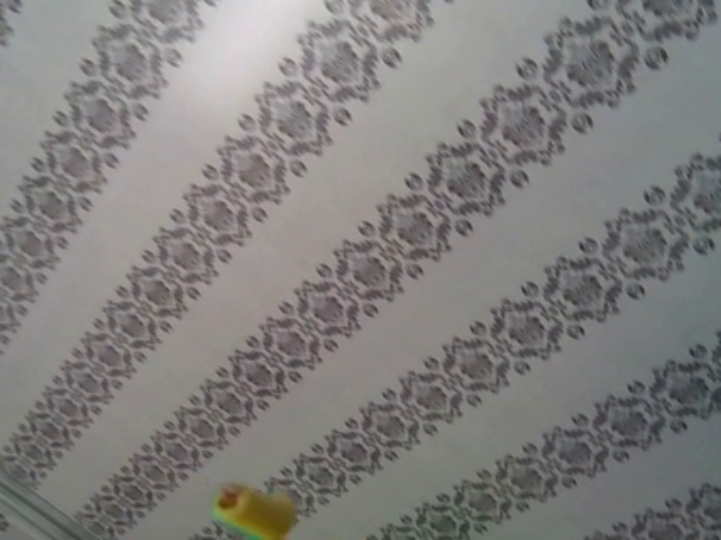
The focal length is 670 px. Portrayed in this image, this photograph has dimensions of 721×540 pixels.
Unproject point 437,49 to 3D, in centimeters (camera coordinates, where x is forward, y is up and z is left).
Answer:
(50.6, 15.9, -5.5)

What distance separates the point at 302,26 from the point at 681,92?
0.896 feet

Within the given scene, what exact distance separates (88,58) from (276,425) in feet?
1.341

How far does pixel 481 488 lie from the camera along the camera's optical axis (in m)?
0.695

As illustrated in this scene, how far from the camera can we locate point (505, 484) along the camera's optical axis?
0.686m

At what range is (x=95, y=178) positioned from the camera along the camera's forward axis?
2.037 feet

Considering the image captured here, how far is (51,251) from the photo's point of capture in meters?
0.673

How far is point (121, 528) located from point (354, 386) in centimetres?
45.9

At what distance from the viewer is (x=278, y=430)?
723 mm

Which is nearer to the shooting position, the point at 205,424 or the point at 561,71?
the point at 561,71

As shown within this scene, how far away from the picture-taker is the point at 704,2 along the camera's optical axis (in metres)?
0.459

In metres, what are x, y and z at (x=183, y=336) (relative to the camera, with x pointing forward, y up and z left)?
(0.688, -0.070, 0.187)

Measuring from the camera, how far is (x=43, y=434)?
0.817 m

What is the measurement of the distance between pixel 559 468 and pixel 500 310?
0.618 ft

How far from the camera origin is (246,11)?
1.715 feet

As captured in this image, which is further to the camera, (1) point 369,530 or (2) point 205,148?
(1) point 369,530

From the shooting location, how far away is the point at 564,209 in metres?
0.540

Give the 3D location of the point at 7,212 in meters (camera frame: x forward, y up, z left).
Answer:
(0.661, 0.060, 0.362)

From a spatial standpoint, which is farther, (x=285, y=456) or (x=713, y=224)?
(x=285, y=456)

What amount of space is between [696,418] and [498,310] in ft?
0.657

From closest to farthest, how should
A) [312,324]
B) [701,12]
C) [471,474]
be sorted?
[701,12] → [312,324] → [471,474]

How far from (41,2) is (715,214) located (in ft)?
1.835

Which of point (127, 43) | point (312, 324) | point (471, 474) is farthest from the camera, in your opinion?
point (471, 474)
